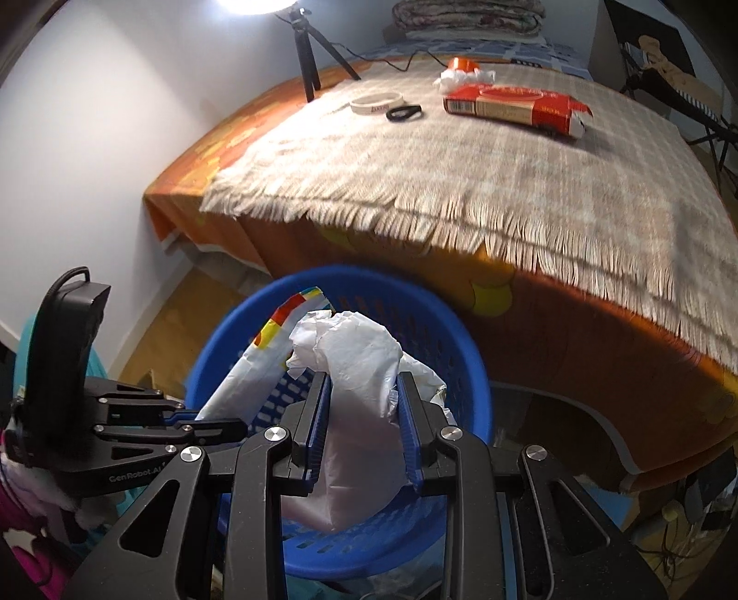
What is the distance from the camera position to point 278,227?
0.837 feet

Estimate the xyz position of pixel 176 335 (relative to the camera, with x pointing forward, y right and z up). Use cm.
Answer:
(66.3, -51.8, -8.0)

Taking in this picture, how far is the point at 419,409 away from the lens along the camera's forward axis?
0.091m

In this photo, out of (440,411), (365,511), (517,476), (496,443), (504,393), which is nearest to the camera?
(517,476)

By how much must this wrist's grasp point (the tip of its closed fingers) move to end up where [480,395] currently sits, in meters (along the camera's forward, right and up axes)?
(0.027, 0.071, -0.018)

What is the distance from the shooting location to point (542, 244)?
143mm

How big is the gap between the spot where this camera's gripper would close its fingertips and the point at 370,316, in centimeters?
15.7

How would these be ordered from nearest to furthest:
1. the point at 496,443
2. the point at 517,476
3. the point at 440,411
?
the point at 517,476, the point at 440,411, the point at 496,443

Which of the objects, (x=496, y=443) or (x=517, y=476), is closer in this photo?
(x=517, y=476)

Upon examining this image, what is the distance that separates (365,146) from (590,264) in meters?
0.223

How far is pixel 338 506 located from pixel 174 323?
2.620 feet

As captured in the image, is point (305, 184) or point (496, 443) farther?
point (496, 443)

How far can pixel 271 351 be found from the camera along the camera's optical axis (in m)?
0.147

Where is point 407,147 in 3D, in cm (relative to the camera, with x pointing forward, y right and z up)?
(22.8, 4.0, 14.5)

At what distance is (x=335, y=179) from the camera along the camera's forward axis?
0.753ft

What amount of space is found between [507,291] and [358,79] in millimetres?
519

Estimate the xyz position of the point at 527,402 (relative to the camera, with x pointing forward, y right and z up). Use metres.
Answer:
(0.353, 0.245, -0.142)

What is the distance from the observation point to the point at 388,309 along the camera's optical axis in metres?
0.254

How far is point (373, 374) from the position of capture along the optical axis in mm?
114

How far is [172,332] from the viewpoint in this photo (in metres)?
0.675

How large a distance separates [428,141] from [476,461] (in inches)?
9.95

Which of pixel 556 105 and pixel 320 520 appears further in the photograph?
pixel 556 105

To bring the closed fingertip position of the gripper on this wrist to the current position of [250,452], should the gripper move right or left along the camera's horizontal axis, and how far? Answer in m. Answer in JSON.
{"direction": "left", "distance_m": 0.033}

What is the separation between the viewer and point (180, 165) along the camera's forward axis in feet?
1.771

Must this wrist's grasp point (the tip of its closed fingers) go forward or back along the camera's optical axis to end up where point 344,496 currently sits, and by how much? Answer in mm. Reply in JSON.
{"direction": "back", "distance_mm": 22}

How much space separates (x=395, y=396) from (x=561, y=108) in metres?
0.295

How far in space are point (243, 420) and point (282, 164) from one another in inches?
10.28
